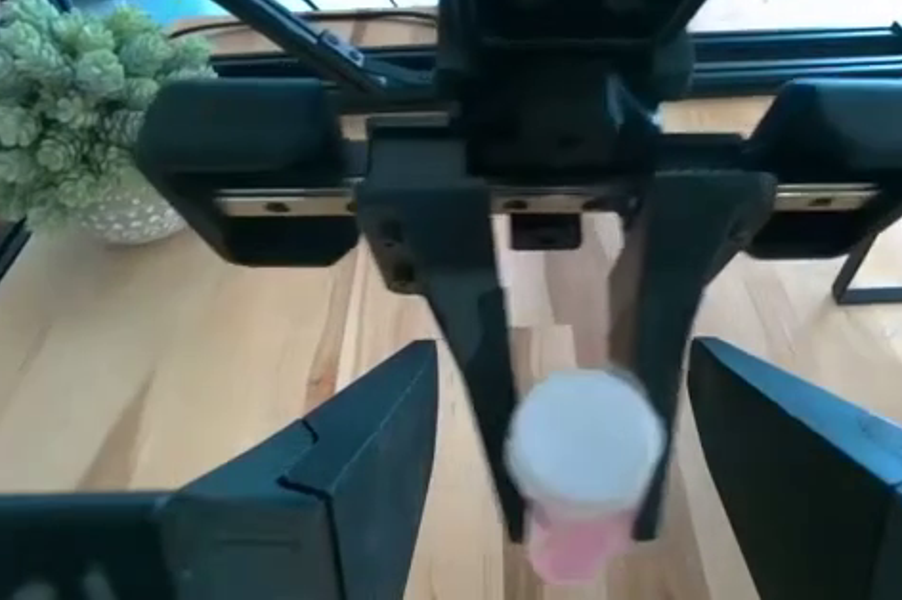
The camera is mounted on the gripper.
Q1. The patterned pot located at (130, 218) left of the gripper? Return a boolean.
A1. true

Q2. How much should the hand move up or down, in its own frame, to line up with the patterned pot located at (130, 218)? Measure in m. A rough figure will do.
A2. 0.05 down

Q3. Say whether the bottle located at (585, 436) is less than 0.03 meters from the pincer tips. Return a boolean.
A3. true

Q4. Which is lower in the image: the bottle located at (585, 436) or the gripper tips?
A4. the bottle located at (585, 436)

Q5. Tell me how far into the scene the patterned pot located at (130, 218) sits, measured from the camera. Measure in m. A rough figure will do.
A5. 0.38

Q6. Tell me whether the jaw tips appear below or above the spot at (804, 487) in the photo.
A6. above

